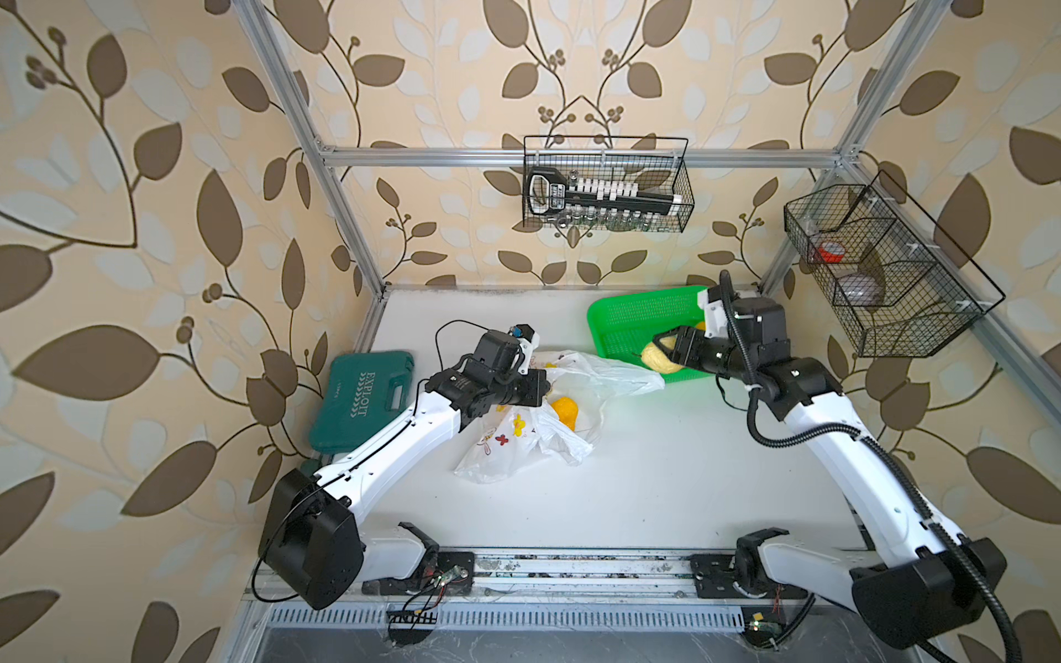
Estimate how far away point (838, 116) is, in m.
0.882
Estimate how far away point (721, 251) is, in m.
1.175
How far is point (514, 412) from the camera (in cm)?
80.0
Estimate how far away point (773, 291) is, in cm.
125.1
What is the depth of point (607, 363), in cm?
89.7
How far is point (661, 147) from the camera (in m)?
0.937
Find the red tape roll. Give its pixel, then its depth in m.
(831, 252), 0.828 m
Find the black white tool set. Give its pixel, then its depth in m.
(551, 190), 0.855 m
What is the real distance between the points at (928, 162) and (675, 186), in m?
0.460
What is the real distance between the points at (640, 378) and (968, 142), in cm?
67.1
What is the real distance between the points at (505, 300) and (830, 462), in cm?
92.2
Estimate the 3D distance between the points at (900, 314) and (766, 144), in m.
0.457
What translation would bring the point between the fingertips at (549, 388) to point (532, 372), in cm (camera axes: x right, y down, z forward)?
-3.0, -4.1, -9.5
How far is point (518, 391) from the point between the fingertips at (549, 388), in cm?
12.9
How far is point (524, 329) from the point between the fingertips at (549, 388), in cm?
14.3
